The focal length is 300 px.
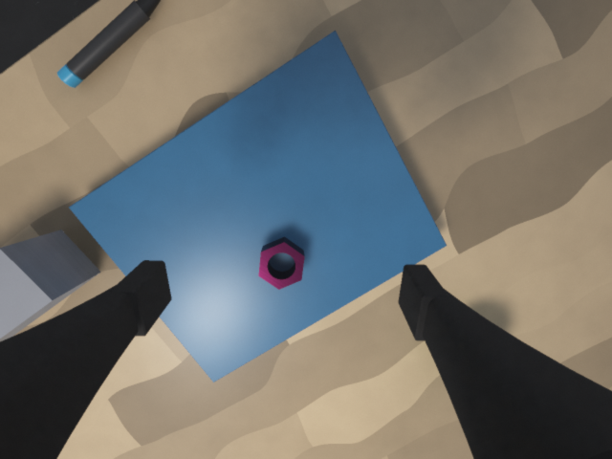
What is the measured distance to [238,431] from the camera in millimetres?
296

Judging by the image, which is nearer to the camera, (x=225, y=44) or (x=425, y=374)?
(x=225, y=44)

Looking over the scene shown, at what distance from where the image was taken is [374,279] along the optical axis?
24.4cm

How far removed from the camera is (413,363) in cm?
29.0

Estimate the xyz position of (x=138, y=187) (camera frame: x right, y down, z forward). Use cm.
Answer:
(-12.2, -3.0, 21.8)

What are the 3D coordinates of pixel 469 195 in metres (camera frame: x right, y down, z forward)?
(0.141, -0.029, 0.256)

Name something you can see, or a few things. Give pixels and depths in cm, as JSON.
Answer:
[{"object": "block", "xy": [38, 278], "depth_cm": 20.1}, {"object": "marker", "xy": [107, 41], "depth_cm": 20.5}, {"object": "nut", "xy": [278, 275], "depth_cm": 22.8}, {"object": "box", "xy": [259, 193], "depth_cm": 22.3}]

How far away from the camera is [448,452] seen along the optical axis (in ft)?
1.038

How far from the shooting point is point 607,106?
0.245 m

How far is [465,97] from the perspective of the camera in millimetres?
238

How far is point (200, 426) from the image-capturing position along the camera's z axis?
292mm

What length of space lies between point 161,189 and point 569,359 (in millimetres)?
410

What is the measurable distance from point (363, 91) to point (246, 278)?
16.5cm

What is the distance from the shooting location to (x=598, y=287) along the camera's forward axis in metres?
0.282

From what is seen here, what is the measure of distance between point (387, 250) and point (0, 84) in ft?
1.030

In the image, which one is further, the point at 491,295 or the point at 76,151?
the point at 491,295

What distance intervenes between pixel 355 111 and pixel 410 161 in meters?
0.067
